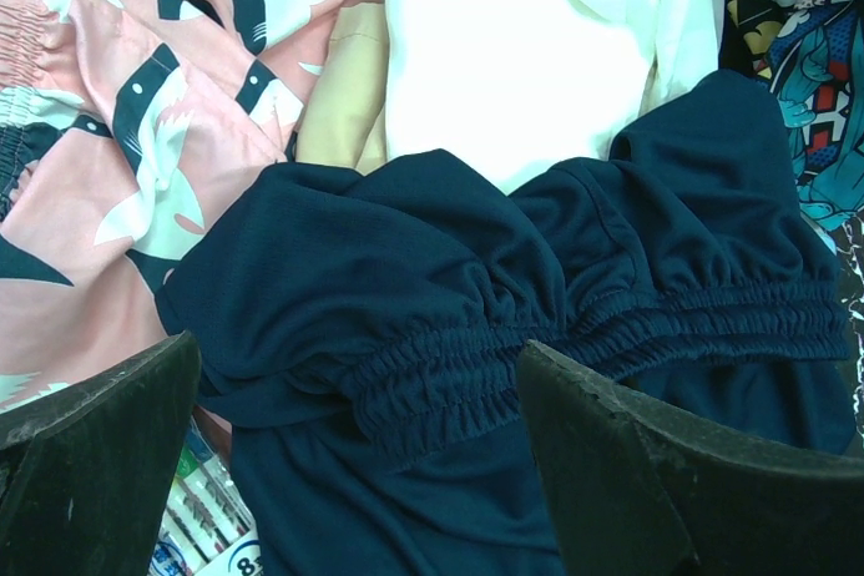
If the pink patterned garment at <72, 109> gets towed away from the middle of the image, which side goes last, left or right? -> right
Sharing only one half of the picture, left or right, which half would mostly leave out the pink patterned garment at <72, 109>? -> right
